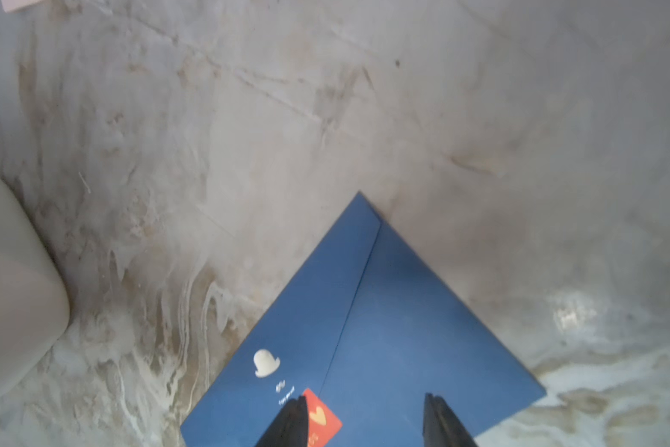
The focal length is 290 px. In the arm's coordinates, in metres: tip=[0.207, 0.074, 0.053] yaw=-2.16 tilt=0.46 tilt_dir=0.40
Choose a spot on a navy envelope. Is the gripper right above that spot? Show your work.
Navy envelope: at (367, 329)
Spot straight below the gripper: (402, 346)
Error right in the image ~ -0.016 m
Error up in the image ~ 0.005 m
Image right, in the arm's axes = (cos(yaw), sin(yaw)) = (cos(-2.16), sin(-2.16)) = (-0.556, -0.831)
Image up, in the arm's axes = (-sin(yaw), cos(yaw)) = (0.831, -0.556)
Move = error right * image right + error up * image up = -0.016 * (-0.556, -0.831) + 0.005 * (0.831, -0.556) = (0.013, 0.011) m
Goal = tip + move = (0.207, 0.074) + (0.013, 0.011) = (0.220, 0.085) m
Length of the move = sqrt(0.013**2 + 0.011**2) = 0.017 m
Lined up (within 0.02 m)? 0.017 < 0.02, so yes
